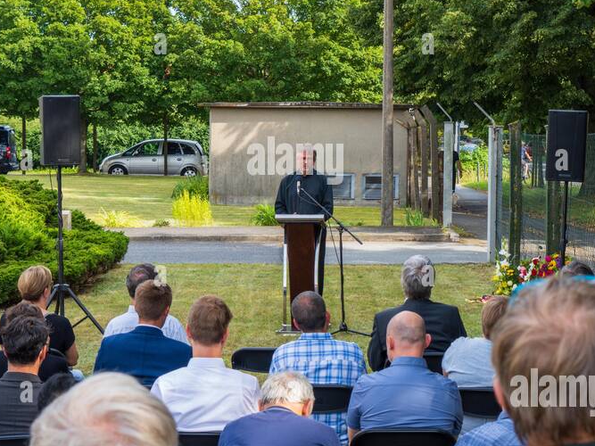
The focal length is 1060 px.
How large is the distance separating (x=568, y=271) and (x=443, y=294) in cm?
726

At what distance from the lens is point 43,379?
573cm

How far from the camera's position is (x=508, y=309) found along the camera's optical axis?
2.06 metres

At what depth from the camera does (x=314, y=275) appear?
10716 millimetres

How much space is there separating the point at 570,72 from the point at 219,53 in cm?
1930

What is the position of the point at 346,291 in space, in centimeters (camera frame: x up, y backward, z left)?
(-86, -1342, -62)

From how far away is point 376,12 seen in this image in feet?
103

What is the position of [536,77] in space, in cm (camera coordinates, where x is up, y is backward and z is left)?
(338, -2456, -554)

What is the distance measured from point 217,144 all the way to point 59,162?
19.2 metres

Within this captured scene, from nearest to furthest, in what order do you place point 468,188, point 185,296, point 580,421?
point 580,421 → point 185,296 → point 468,188

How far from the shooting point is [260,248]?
18.3 metres

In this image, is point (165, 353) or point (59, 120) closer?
point (165, 353)

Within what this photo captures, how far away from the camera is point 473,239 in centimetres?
2005

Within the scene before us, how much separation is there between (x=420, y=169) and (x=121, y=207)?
7.54 m

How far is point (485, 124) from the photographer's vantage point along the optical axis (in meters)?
31.9

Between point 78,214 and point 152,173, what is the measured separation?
2707cm

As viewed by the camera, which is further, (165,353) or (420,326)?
(165,353)

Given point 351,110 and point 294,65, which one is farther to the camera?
point 294,65

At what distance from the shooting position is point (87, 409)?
7.31 ft

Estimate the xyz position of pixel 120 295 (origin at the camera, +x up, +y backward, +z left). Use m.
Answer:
(-0.91, -13.26, 2.20)

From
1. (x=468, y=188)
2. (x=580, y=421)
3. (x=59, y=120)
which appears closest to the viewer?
(x=580, y=421)

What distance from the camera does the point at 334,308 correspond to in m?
12.2

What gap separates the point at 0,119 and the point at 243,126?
32049 millimetres
